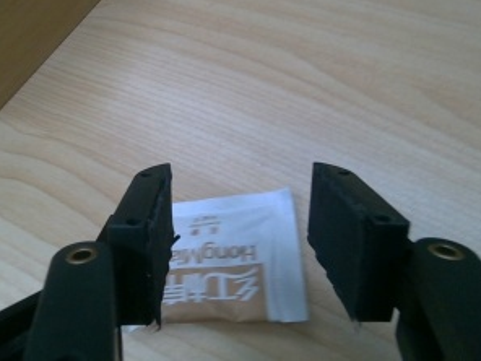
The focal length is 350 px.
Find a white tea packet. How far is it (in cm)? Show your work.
Position in the image: (234, 275)
Edge pixels: (234, 197), (234, 321)
Size in the image = 321 - 197 = 124 px
Real size: about 4.7 cm
Depth = focal length * real size / size in the image = 350 * 4.7 / 124 = 13.3 cm
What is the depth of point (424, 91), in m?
0.16
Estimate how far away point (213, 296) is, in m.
0.12
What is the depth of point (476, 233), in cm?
12.8
